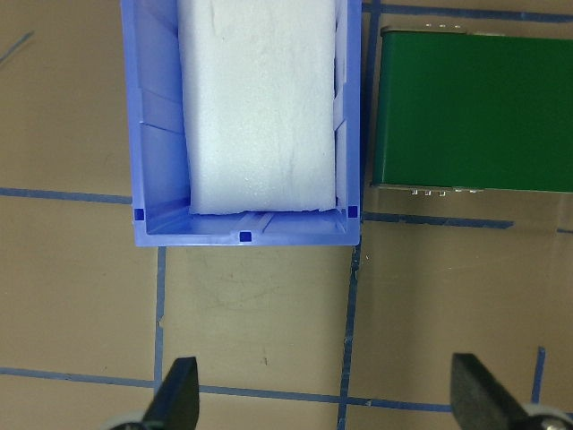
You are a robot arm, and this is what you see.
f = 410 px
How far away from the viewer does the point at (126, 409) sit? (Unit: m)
It's about 0.54 m away.

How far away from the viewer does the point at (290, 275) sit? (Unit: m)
It's about 0.51 m away.

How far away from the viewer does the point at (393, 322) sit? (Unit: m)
It's about 0.51 m away.

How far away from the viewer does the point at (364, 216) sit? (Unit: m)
It's about 0.50 m away.

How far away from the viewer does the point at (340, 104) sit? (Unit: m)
It's about 0.38 m away.

